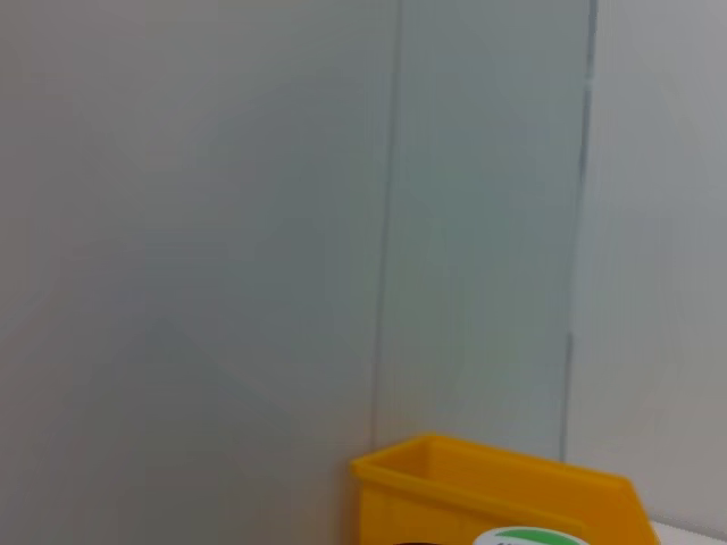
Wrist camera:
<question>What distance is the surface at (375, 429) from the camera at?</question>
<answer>609 millimetres</answer>
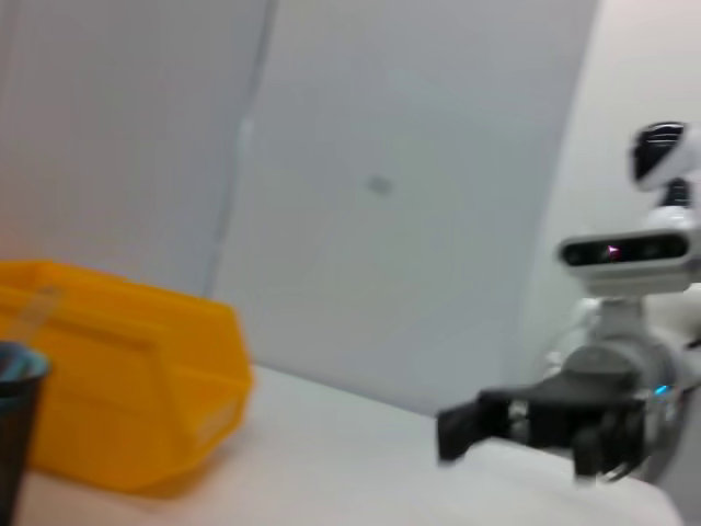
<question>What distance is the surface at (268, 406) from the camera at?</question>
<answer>733 millimetres</answer>
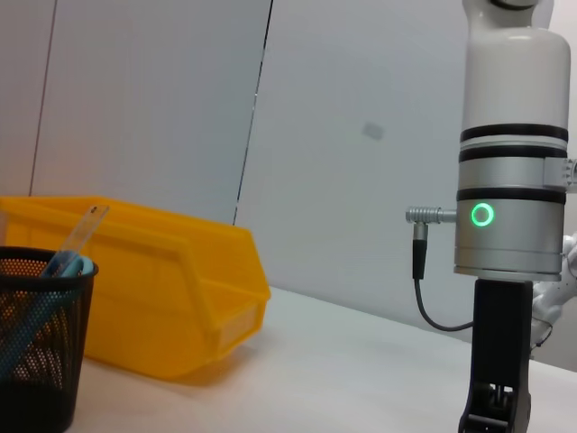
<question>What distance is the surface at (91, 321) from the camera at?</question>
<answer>470 millimetres</answer>
